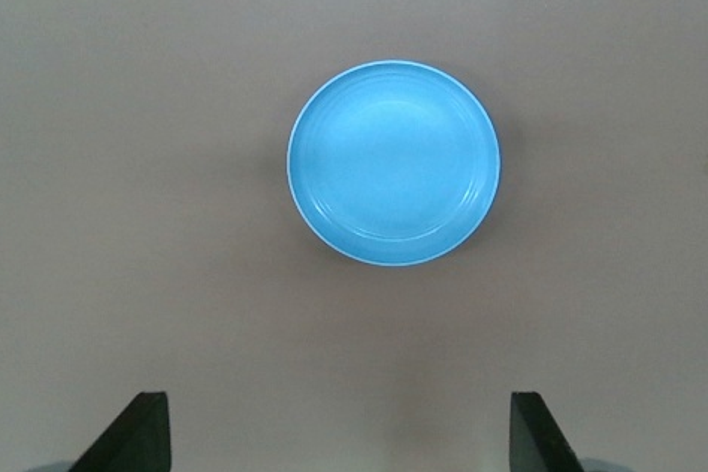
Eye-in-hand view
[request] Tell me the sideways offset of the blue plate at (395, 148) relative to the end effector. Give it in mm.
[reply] right by 26
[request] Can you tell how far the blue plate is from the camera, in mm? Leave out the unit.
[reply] 551
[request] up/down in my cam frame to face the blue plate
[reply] up
